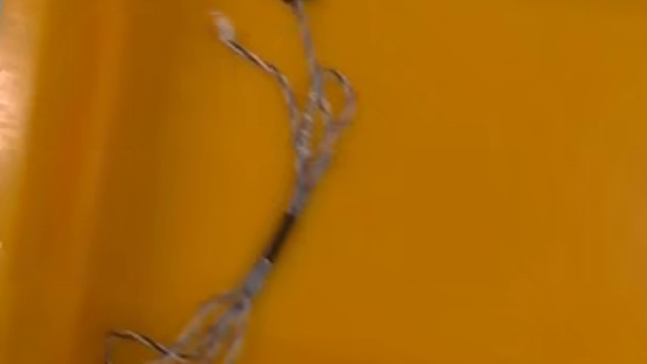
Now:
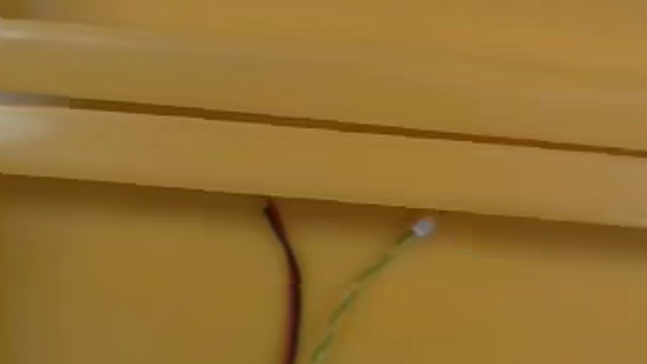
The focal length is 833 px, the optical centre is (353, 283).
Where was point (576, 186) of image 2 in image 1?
out of view
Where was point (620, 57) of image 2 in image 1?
out of view
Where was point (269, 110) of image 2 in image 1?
out of view
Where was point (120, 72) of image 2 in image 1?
out of view
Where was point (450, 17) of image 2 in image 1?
out of view
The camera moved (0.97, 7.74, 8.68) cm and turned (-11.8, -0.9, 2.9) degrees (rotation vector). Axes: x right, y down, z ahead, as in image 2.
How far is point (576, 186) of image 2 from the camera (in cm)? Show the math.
In image 1: out of view, so can't triangulate
Depth by eye ≈ 17.7 cm
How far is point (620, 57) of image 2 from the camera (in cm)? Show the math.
In image 1: out of view, so can't triangulate
Depth by eye ≈ 23.6 cm
